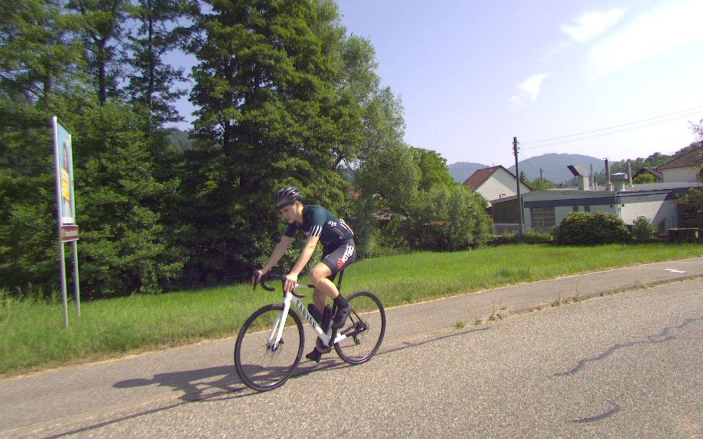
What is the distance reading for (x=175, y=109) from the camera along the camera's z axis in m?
27.4

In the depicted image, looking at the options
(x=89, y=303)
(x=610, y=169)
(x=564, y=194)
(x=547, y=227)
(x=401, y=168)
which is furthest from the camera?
(x=547, y=227)

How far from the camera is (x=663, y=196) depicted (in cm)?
4305

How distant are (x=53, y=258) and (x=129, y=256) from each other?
2876 mm

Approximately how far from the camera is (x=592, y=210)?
4406 cm

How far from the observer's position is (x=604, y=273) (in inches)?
396

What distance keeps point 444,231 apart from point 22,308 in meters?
32.1

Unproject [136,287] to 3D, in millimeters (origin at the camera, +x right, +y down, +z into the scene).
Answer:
(-10751, 3237, 23748)

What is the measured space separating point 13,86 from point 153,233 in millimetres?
10424

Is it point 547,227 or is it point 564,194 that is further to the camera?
point 547,227

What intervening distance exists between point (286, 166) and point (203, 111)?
5882 millimetres

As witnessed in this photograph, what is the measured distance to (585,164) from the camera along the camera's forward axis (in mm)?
46143

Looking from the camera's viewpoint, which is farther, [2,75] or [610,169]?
[610,169]

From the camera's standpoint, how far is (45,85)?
910 inches

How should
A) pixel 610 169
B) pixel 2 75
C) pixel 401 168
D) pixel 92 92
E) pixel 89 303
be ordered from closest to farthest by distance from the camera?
pixel 89 303
pixel 2 75
pixel 92 92
pixel 401 168
pixel 610 169

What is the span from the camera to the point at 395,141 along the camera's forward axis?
37.6 meters

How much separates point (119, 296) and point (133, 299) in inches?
109

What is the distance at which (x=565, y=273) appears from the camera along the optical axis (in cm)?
995

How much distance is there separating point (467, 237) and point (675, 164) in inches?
1724

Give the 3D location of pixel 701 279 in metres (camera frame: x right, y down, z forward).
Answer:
(7.26, 1.19, 9.62)

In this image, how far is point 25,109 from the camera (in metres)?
21.5

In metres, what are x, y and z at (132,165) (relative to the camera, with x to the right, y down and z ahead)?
(-10.08, -2.42, 21.67)

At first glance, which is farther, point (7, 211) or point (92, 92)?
point (92, 92)
